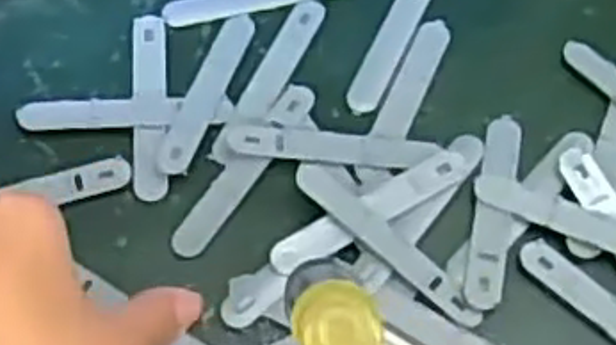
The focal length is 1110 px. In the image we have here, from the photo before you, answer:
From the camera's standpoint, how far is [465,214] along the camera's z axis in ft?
1.567

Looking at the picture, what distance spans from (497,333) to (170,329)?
0.435 ft

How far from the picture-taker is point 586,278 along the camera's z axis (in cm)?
46.9

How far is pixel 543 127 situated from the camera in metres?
0.502

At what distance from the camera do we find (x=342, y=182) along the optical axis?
1.573 ft

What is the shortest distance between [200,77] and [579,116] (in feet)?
0.567

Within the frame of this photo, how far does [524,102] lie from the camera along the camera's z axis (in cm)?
50.9

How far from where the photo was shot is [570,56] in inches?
20.41

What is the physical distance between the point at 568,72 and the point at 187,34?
17.8 centimetres

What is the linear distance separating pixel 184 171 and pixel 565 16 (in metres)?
0.197

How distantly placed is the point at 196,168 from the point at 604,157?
179 mm

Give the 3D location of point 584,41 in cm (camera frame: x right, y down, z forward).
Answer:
(13.0, -6.1, 52.4)

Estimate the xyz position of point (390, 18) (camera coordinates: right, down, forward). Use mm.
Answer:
(40, -74, 530)

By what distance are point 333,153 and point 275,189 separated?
0.030 meters

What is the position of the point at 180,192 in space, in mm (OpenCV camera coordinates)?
(-56, 9, 485)

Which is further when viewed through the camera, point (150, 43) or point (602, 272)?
point (150, 43)

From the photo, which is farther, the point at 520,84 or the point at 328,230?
the point at 520,84

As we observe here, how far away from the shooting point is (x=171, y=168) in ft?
1.588

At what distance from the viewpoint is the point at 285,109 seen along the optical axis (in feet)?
1.640

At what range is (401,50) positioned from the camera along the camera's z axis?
0.523 m
